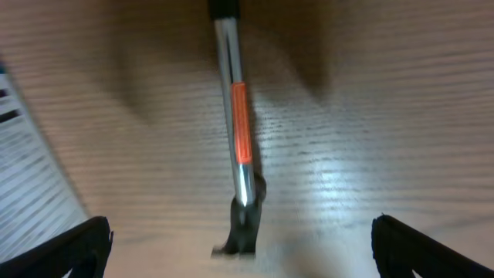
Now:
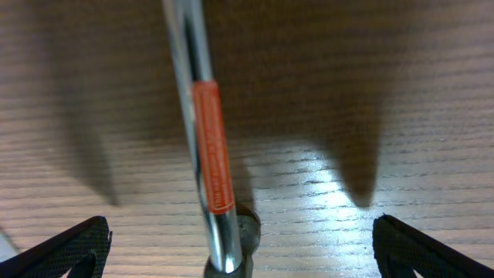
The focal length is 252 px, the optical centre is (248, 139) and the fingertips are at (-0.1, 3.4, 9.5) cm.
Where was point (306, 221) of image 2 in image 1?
[299, 183]
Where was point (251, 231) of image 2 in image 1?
[260, 188]
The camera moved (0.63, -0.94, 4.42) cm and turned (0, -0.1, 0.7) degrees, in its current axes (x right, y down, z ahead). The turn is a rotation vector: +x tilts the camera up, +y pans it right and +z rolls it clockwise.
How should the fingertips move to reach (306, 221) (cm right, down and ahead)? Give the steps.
In image 1: (299, 183)
Lens distortion: small
Without the rotation = (299, 183) rotated by (0, 0.1, -0.7) degrees = (300, 182)
Parallax in y = 182 - 221 = -39 px
Pixels from centre = 182 - 139 = 43 px
Depth = (focal length × move down - pixels from centre × move ahead) / parallax = (252 × (-0.94) - 43 × 4.42) / (-39) = (-236.88 - 190.06) / (-39) = -426.94 / (-39) = 10.9 cm
Right of the camera = (x - centre x) × depth / focal length = (306 - 248) × 10.9 / 252 = 2.5 cm
Down from the camera = (y - centre y) × depth / focal length = (221 - 139) × 10.9 / 252 = 3.5 cm
Offset = (right, down, depth) - fingertips = (2.5, 3.5, 10.9) - (-0.1, 3.4, 9.5) = (2.6, 0.1, 1.4) cm
Between the fingers? maybe
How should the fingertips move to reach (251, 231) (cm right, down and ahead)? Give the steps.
In image 1: (260, 188)
Lens distortion: small
Without the rotation = (260, 188) rotated by (0, 0.1, -0.7) degrees = (261, 188)
Parallax in y = 188 - 231 = -43 px
Pixels from centre = 188 - 139 = 49 px
Depth = (focal length × move down - pixels from centre × move ahead) / parallax = (252 × (-0.94) - 49 × 4.42) / (-43) = (-236.88 - 216.58) / (-43) = -453.46 / (-43) = 10.5 cm
Right of the camera = (x - centre x) × depth / focal length = (251 - 248) × 10.5 / 252 = 0.1 cm
Down from the camera = (y - centre y) × depth / focal length = (231 - 139) × 10.5 / 252 = 3.8 cm
Offset = (right, down, depth) - fingertips = (0.1, 3.8, 10.5) - (-0.1, 3.4, 9.5) = (0.2, 0.4, 1.0) cm
Between the fingers? maybe
